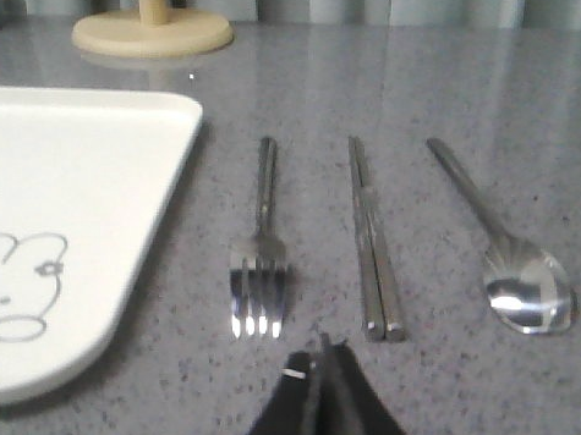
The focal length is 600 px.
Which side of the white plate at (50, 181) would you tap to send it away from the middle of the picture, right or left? Right.
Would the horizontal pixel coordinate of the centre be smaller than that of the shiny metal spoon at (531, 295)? Yes.
